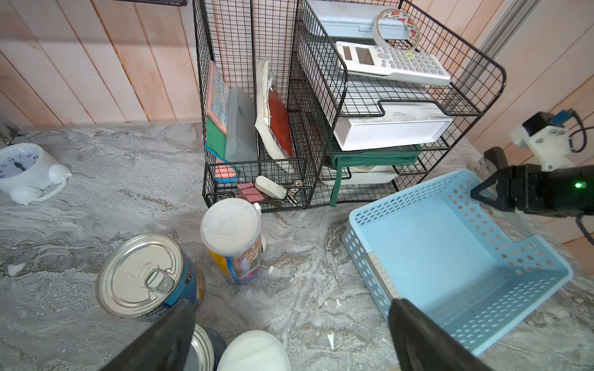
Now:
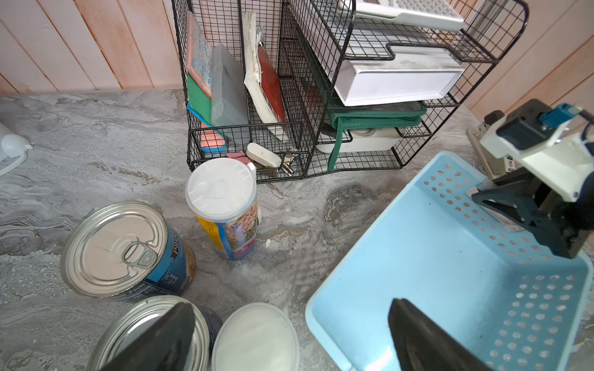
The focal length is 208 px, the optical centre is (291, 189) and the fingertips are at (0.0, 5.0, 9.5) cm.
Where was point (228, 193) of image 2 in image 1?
[236, 230]
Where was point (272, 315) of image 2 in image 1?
[269, 342]
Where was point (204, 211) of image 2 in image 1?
[215, 246]
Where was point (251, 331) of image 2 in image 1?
[250, 356]
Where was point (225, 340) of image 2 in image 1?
[228, 363]
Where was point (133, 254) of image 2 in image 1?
[154, 280]
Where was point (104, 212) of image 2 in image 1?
[132, 242]
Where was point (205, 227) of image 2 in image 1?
[215, 258]
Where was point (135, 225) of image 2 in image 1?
[157, 254]
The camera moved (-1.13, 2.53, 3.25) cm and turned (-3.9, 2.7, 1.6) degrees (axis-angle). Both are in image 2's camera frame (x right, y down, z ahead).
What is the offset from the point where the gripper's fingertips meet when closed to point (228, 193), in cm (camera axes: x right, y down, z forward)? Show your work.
Match in image 1: (236, 230)
Lens distortion: small, but non-square pixels can throw off triangulation
Depth by eye ≈ 19.7 cm
Right of the camera = (x − centre x) × depth / focal length = (228 − 291) × 19.7 / 208 = -6.0 cm
Down from the camera = (y − centre y) × depth / focal length = (193 − 189) × 19.7 / 208 = 0.4 cm
From the fingertips = (right, down, depth) − fingertips = (-6.0, 0.4, 19.7) − (0.0, 5.0, 9.5) = (-6.0, -4.6, 10.2) cm
Would the fingertips close on that exact spot? no
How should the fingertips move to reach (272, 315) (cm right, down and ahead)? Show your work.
Match in image 1: (269, 342)
Lens distortion: small
With the camera's turn undone = (269, 342) rotated by (3.9, -2.7, -1.6) degrees = (264, 323)
Disparity in x = 264 − 272 = -8 px, too small to triangulate
Depth by eye ≈ 16.9 cm
Right of the camera ≈ -1.6 cm
Down from the camera ≈ 9.5 cm
From the fingertips = (right, down, depth) − fingertips = (-1.6, 9.5, 16.9) − (0.0, 5.0, 9.5) = (-1.6, 4.5, 7.4) cm
Would the fingertips close on that exact spot? no
